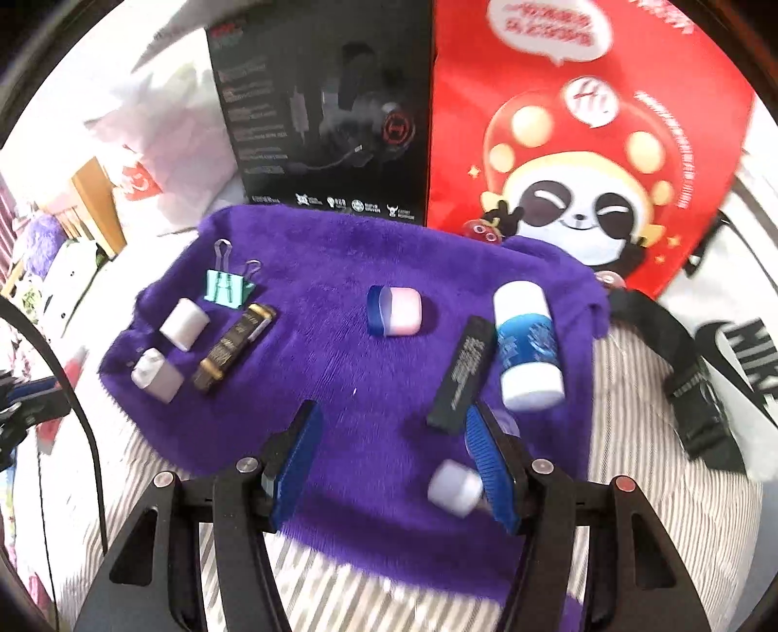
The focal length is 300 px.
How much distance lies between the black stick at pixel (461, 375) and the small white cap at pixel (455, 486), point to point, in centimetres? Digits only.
6.5
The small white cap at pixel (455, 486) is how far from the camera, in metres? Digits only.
0.125
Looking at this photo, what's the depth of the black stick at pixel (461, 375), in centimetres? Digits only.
16.8
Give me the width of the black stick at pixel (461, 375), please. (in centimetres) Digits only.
2.2
